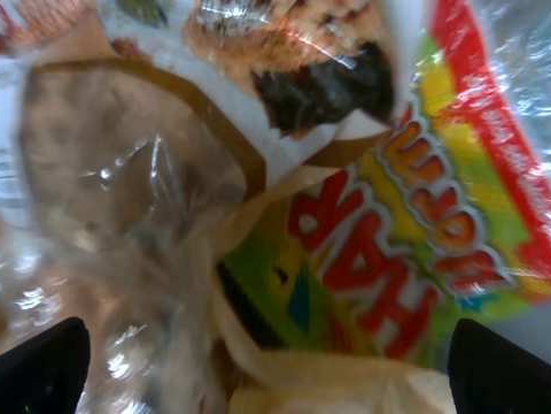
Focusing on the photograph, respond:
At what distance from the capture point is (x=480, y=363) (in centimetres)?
7.6

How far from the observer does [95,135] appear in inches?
4.59

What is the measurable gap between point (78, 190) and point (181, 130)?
0.039m

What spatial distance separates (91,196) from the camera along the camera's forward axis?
11.7 centimetres

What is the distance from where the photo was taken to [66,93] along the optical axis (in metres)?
0.114

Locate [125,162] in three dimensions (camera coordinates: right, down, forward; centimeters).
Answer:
(-4.8, -1.4, 11.7)

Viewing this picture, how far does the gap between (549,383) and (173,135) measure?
0.107 meters

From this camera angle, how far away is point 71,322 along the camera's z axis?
8.7 cm

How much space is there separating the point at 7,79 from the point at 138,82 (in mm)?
40

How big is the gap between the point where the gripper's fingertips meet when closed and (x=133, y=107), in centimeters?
8.0

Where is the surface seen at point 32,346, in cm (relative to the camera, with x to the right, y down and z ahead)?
(-5.0, 2.9, 7.5)

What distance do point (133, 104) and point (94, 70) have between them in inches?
0.62

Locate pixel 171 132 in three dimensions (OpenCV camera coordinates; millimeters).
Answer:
(-33, -23, 116)

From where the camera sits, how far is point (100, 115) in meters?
0.116

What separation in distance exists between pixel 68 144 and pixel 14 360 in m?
0.070

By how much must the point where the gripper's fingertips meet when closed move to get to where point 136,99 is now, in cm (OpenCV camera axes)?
(-4.0, -6.8, 2.1)

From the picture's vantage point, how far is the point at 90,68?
114mm

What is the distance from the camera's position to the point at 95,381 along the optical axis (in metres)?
0.109

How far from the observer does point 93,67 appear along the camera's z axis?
114 mm
